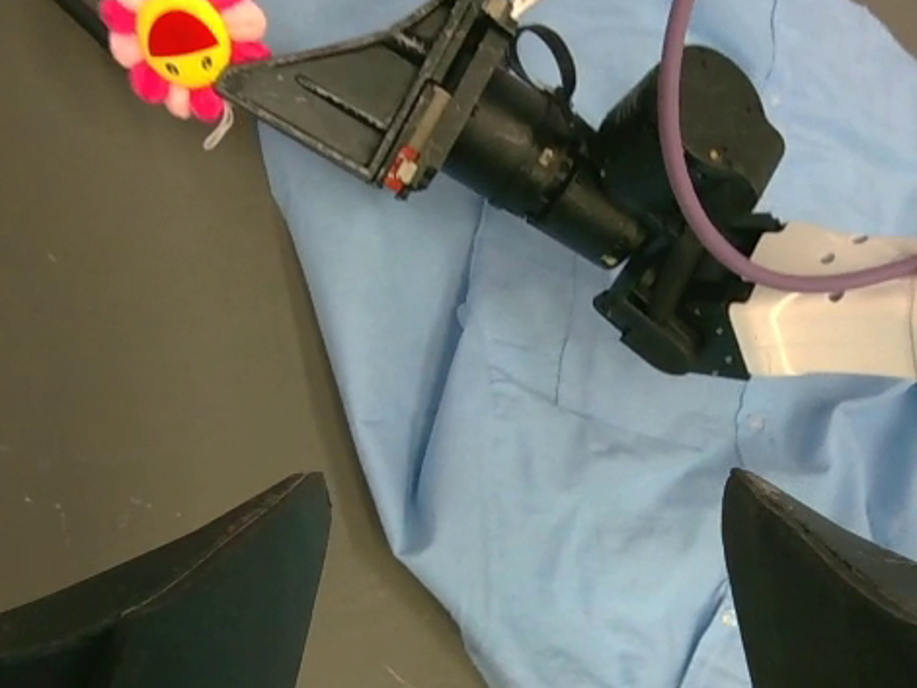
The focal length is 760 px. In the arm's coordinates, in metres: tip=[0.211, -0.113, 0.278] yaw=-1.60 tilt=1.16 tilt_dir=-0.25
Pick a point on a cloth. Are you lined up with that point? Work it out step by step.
Cloth: pixel (547, 474)
Going straight down, the gripper lands at: (283, 541)
Gap right in the image: about 0.142 m
Gap up in the image: about 0.041 m
Image right, in the arm's axes = (cos(yaw), sin(yaw)) = (cos(-1.60), sin(-1.60)) = (-0.029, -1.000)
Image up, in the arm's axes = (-sin(yaw), cos(yaw)) = (1.000, -0.029)
Move = gap right * image right + gap up * image up = 0.142 * (-0.029, -1.000) + 0.041 * (1.000, -0.029) = (0.037, -0.143) m
Goal = tip + move = (0.211, -0.113) + (0.037, -0.143) = (0.248, -0.256) m
Distance to move = sqrt(0.037^2 + (-0.143)^2) = 0.148 m
Lined up (within 0.02 m)? 0.148 >= 0.02, so no
